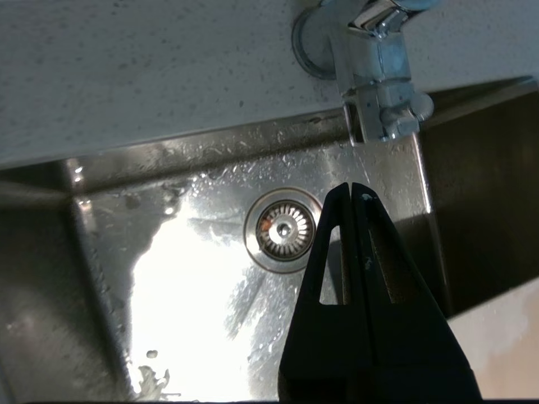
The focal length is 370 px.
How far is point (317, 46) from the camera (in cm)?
26.2
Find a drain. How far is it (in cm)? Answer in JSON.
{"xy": [284, 212], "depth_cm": 47.5}
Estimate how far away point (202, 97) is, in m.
0.231
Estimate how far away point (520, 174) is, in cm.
40.8
